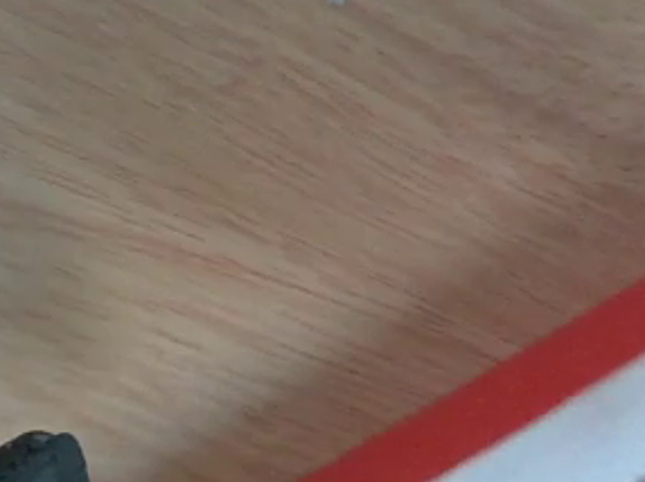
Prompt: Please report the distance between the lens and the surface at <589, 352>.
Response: Roughly 4.9 in.

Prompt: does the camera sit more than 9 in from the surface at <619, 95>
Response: No.

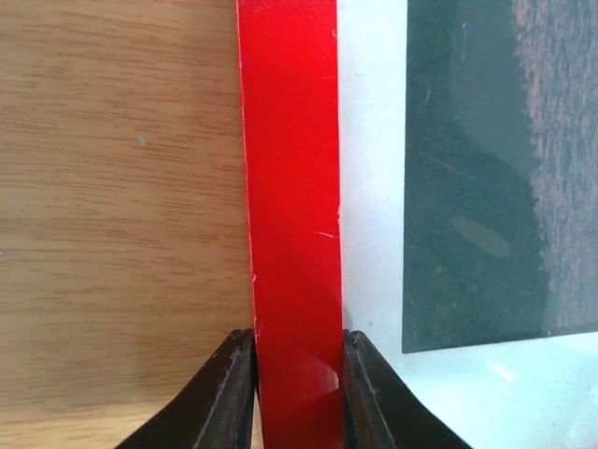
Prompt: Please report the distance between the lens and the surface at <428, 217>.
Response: Roughly 4.0 in.

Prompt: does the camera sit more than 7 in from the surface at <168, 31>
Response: No.

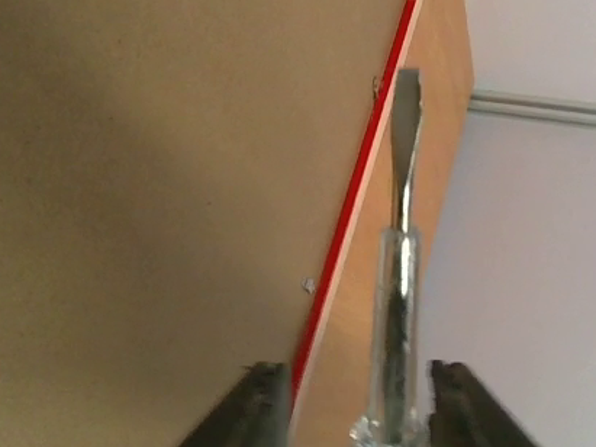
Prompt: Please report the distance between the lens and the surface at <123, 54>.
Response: Roughly 8.0 in.

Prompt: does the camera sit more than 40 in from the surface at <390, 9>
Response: No.

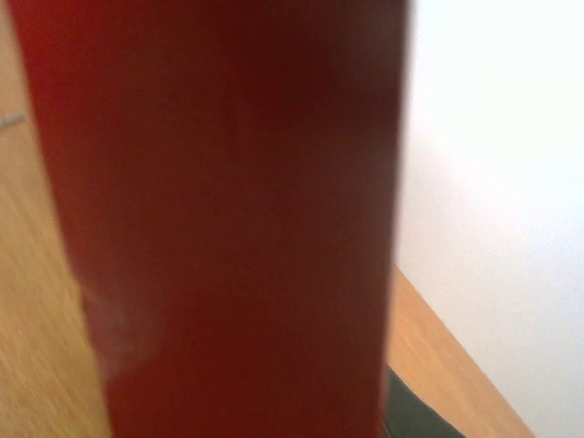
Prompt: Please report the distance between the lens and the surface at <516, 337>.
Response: Roughly 22.7 in.

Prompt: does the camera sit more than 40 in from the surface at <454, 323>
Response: No.

